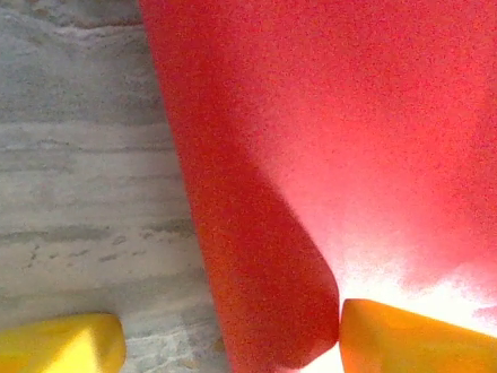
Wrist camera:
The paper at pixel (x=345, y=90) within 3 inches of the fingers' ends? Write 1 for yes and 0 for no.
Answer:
1
